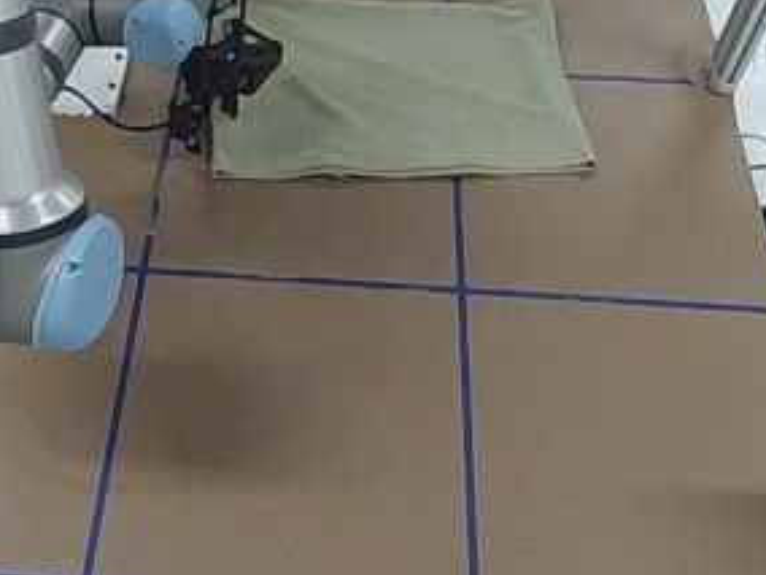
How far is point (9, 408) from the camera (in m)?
1.134
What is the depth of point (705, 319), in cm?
120.7
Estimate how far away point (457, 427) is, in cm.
112.1
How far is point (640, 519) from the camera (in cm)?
106.2
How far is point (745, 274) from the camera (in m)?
1.250
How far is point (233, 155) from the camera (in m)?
1.346
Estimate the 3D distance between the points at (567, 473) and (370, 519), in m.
0.226
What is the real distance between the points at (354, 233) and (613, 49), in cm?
53.7
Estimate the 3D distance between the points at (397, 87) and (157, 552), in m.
0.762
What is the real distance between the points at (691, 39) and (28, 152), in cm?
113.0
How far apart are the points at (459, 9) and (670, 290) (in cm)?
55.2
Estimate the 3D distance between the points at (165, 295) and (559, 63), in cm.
69.0
